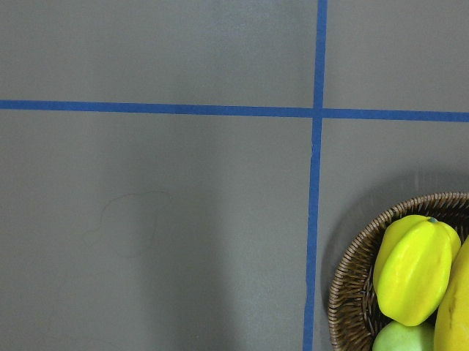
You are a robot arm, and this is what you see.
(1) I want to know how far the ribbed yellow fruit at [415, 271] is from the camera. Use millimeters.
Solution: 287
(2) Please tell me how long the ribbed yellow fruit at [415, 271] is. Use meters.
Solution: 0.097
